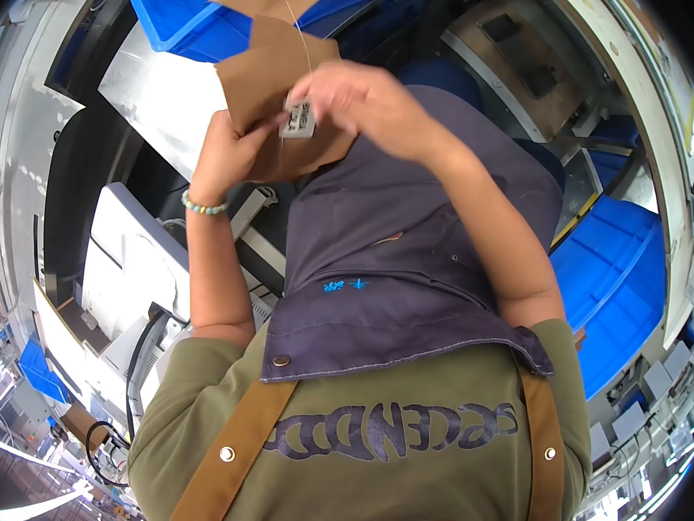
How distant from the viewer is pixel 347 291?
0.218 metres

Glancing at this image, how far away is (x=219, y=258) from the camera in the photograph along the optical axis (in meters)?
0.285

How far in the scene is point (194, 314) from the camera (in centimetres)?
30.6

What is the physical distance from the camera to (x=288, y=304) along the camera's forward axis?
22.5cm

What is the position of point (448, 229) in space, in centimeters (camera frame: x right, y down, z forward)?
(13.9, -4.3, 34.4)

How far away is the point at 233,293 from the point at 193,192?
0.459ft

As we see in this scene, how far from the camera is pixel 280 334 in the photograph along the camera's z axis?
19.2cm

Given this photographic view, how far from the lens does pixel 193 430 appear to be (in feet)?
0.452

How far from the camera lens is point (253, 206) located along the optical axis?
94.2cm

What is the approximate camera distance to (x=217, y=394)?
0.538 feet

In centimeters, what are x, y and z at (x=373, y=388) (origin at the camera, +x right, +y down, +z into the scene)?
(2.0, 9.1, 17.4)

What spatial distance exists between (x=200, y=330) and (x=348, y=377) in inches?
9.19

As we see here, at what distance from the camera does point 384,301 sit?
21.5 cm

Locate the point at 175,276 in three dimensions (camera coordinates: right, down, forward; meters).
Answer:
(-0.326, 0.028, 0.435)

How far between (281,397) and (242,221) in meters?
0.905
